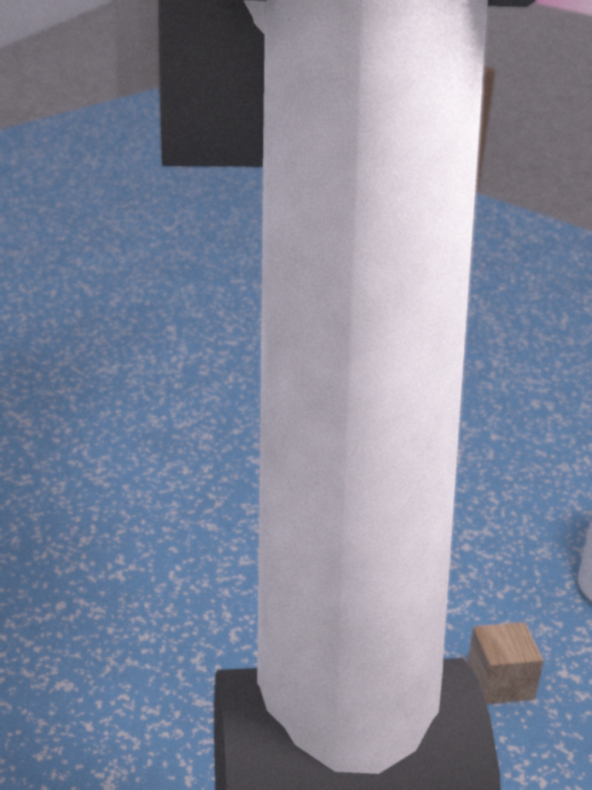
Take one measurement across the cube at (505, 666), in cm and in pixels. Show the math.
Real size ~ 4.8 cm
Opposite edges: (502, 624), (509, 701)
Size in pixels = sqrt((509 - 502)**2 + (701 - 624)**2) = 77 px
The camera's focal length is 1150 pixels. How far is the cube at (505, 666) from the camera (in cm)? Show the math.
Distance = focal length * real size / size in pixels = 1150 * 4.8 / 77 = 71.7 cm
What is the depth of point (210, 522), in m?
0.88
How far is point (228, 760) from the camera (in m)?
0.46
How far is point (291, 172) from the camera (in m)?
0.40
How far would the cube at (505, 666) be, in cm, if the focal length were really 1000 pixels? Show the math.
Distance = focal length * real size / size in pixels = 1000 * 4.8 / 77 = 62.3 cm
